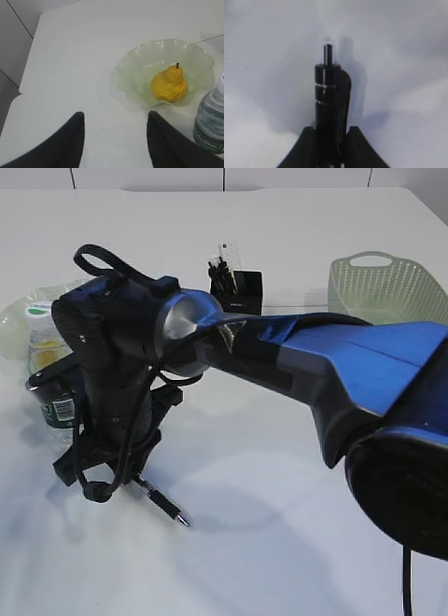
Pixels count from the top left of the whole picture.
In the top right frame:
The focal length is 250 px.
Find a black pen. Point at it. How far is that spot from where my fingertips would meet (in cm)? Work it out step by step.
Where the fingertips would meet: at (329, 134), depth ≈ 12.1 cm
Black pen: at (329, 101), depth ≈ 10.6 cm
Forward = object depth - fingertip depth = 10.6 - 12.1 = -1.5 cm
Right of the fingertips ≈ 0.0 cm
Down from the fingertips ≈ -1.7 cm
Total distance = √(forward² + right² + down²) = √((-1.5)² + 0.0² + (-1.7)²) = 2.3 cm
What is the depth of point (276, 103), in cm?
12.7
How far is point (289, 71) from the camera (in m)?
0.124
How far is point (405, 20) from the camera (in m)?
0.120
